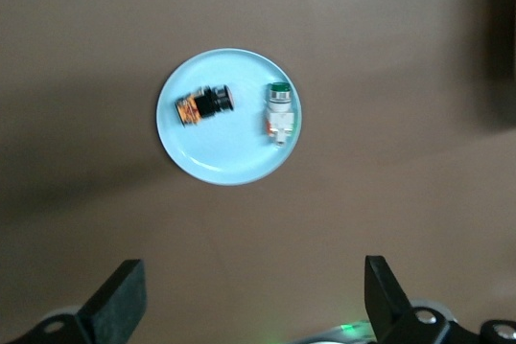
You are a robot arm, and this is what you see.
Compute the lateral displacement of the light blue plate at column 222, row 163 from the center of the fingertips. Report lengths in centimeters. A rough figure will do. Left 7 cm.
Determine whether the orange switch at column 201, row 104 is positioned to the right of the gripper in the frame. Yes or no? No.
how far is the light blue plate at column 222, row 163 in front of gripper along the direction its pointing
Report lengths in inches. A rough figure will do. 14 in.
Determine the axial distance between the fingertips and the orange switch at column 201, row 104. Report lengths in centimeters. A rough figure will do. 31 cm.
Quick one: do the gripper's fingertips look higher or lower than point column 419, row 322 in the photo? Higher.
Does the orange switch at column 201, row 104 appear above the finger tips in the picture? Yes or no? Yes.
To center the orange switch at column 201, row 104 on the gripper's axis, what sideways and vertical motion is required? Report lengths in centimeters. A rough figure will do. Left 9 cm and up 6 cm.
